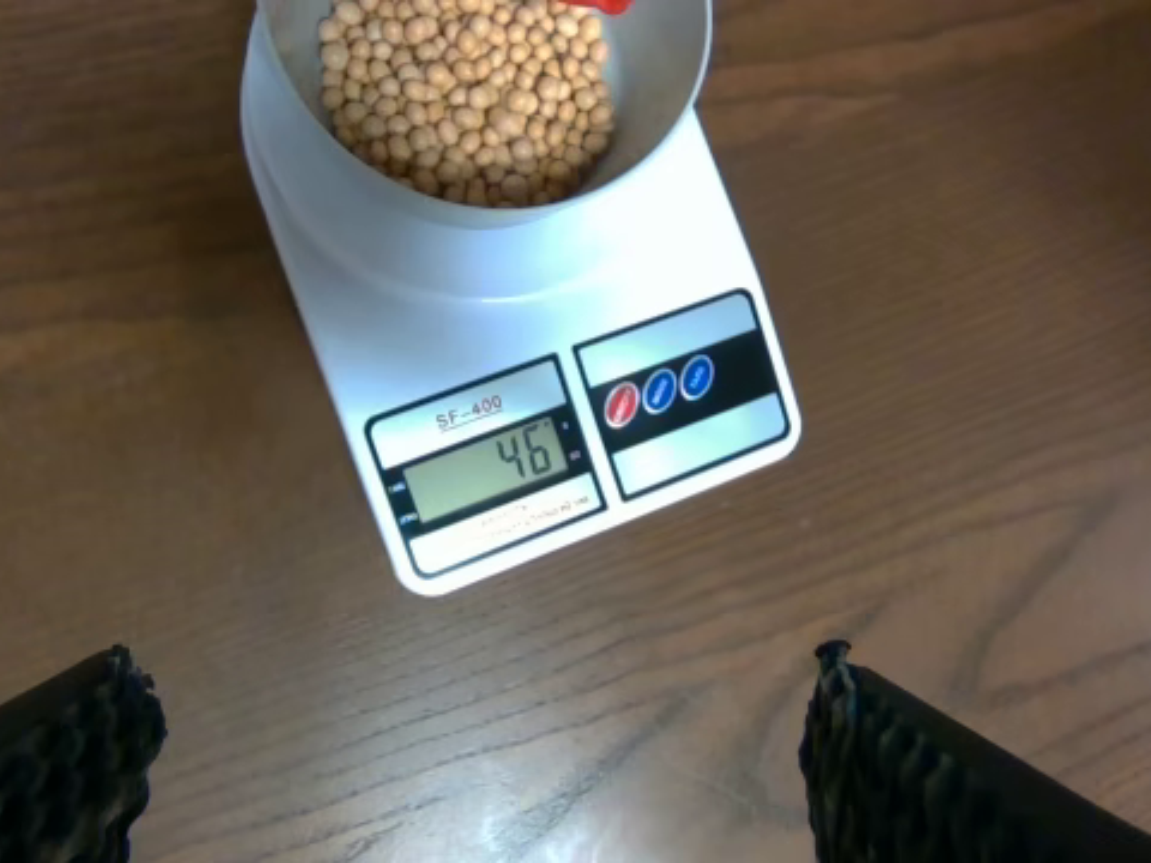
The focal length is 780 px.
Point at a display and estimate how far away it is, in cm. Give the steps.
Pixel: (511, 459)
Endpoints: (413, 496), (559, 441)
Size in the image = √((559 - 413)² + (496 - 441)²) = 156 px
Physical size ≈ 5.1 cm
Distance = focal length · physical size / size in the image = 780 · 5.1 / 156 = 25.5 cm
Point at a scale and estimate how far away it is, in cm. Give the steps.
Pixel: (547, 351)
Endpoints: (306, 322), (719, 174)
Size in the image = √((719 - 306)² + (322 - 174)²) = 439 px
Physical size ≈ 15.1 cm
Distance = focal length · physical size / size in the image = 780 · 15.1 / 439 = 26.8 cm
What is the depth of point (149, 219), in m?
0.263
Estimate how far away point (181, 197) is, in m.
0.265
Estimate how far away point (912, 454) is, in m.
0.300
